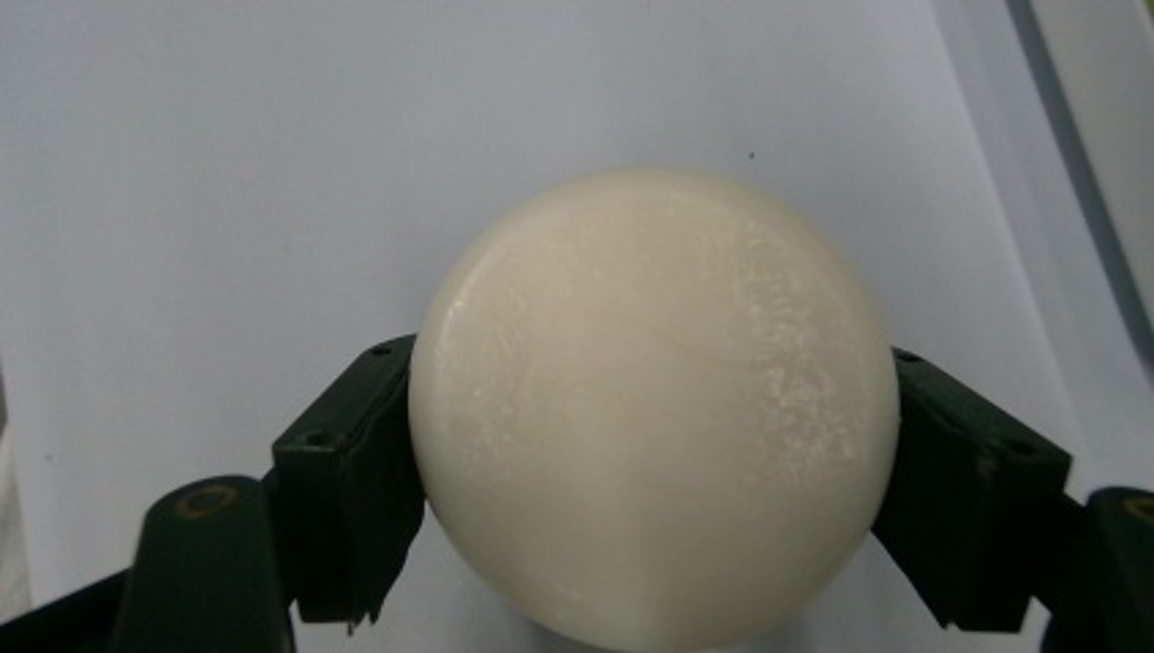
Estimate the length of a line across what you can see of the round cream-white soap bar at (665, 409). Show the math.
True size ≈ 6.0 cm
Endpoints: (412, 409), (896, 409)
Size in the image = 896 − 412 = 484 px
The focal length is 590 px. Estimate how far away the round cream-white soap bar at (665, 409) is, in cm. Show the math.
Depth = focal length × true size / size in the image = 590 × 6.0 / 484 = 7.3 cm
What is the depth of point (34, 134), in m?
0.127
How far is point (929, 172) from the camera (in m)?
0.125
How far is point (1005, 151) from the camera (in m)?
0.126
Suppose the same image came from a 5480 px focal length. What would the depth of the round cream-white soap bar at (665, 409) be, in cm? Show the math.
Depth = focal length × true size / size in the image = 5480 × 6.0 / 484 = 67.9 cm
